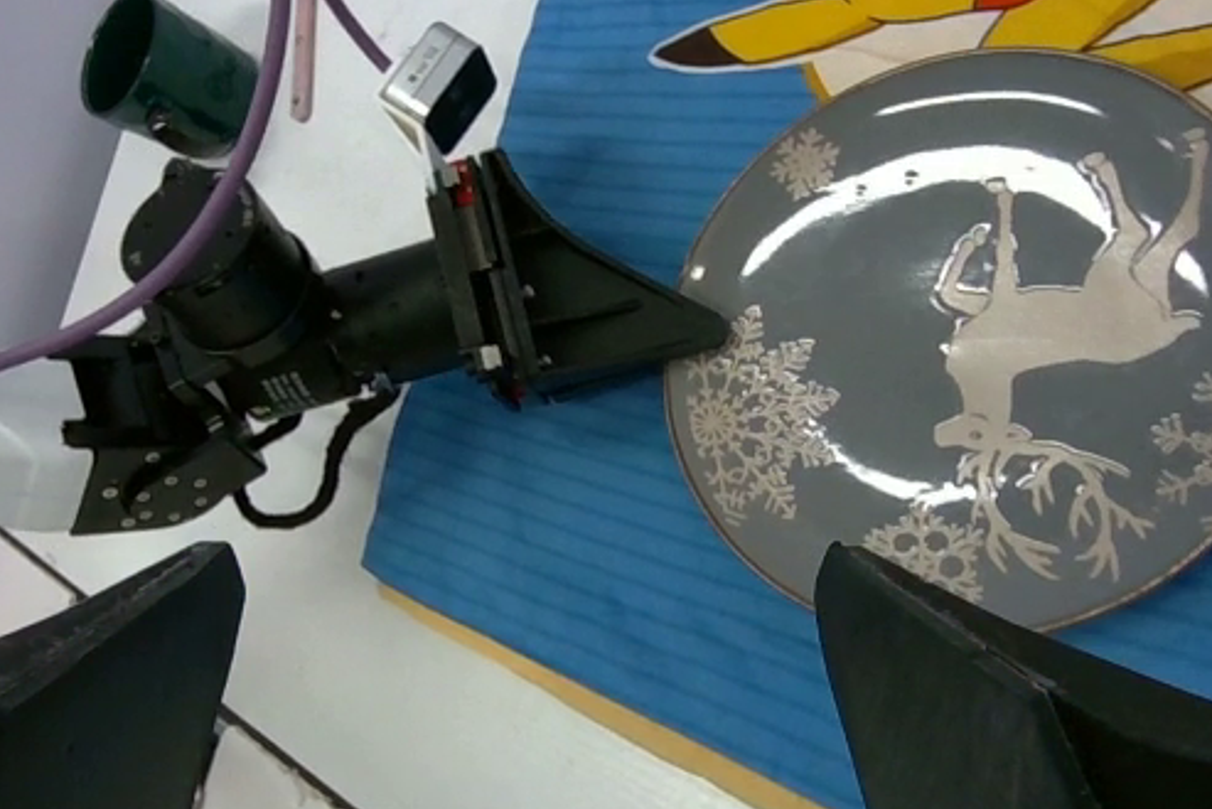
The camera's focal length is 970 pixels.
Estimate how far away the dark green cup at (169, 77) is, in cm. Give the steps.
True size ≈ 8.3 cm
Opposite edges: (144, 133), (195, 20)
Size in the image = √((195 − 144)² + (133 − 20)²) = 124 px
Depth = focal length × true size ÷ size in the image = 970 × 8.3 ÷ 124 = 64.9 cm
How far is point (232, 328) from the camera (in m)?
0.361
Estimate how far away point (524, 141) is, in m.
0.499
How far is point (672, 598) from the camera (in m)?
0.400
